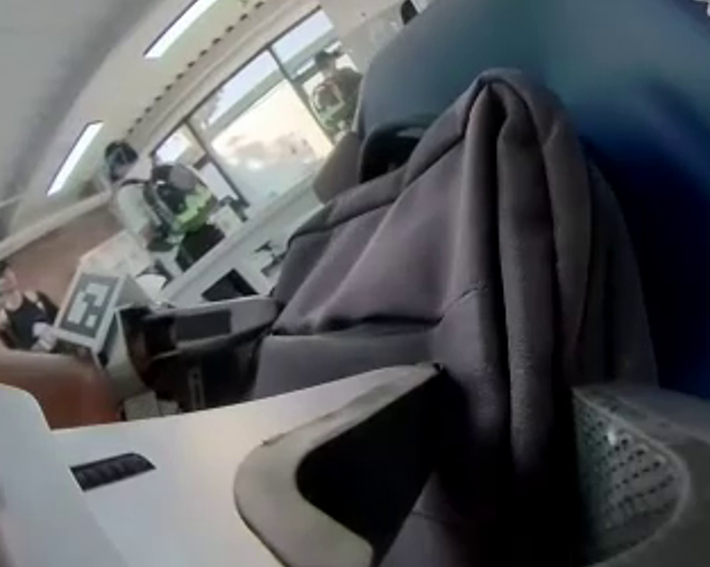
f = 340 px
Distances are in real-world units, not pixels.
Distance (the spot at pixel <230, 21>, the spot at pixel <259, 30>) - 0.39m
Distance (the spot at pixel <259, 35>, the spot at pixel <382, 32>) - 1.79m
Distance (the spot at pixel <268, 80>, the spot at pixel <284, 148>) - 0.97m
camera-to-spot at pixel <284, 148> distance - 4.84m
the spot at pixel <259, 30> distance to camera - 3.93m
